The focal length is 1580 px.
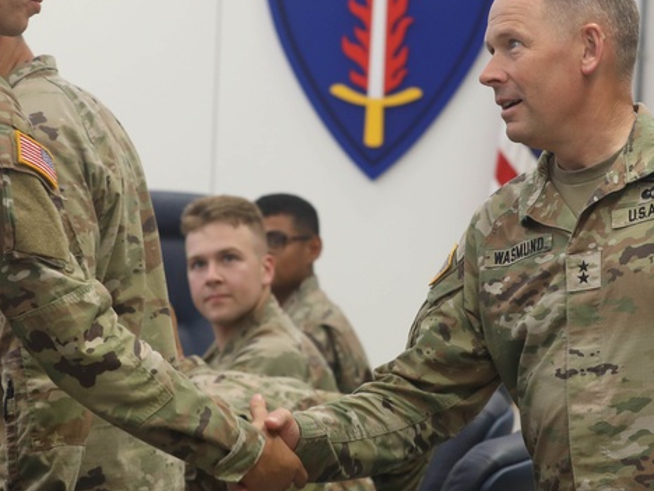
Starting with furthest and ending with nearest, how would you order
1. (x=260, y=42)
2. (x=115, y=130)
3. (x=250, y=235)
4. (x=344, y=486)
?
1. (x=260, y=42)
2. (x=250, y=235)
3. (x=344, y=486)
4. (x=115, y=130)

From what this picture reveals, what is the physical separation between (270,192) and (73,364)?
376 cm

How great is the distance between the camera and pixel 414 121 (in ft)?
18.2

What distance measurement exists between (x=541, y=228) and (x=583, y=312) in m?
0.15

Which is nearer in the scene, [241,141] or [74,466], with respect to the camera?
[74,466]

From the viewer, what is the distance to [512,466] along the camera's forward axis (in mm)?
2794

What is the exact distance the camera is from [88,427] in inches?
87.6

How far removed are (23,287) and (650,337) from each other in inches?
33.6

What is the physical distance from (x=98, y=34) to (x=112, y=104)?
26cm

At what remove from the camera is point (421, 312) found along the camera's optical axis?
2423mm

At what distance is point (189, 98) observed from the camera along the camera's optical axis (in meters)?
5.70

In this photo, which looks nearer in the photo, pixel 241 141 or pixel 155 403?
pixel 155 403

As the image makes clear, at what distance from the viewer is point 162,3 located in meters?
5.74

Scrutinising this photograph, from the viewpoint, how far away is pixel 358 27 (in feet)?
18.4

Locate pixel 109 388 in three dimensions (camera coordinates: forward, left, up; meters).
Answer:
(1.93, 0.26, -0.17)

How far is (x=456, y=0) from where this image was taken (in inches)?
217

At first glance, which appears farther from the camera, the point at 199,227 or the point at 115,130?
the point at 199,227

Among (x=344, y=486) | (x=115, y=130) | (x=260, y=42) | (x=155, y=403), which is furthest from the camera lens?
(x=260, y=42)

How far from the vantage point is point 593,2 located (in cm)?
227

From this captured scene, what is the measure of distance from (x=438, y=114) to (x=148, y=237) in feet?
10.7

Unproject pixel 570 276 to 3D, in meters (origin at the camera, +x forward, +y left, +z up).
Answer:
(2.18, -0.34, -0.04)

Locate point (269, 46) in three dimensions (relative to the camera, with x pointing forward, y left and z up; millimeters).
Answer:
(5665, 208, 713)

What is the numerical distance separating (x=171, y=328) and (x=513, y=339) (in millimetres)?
525
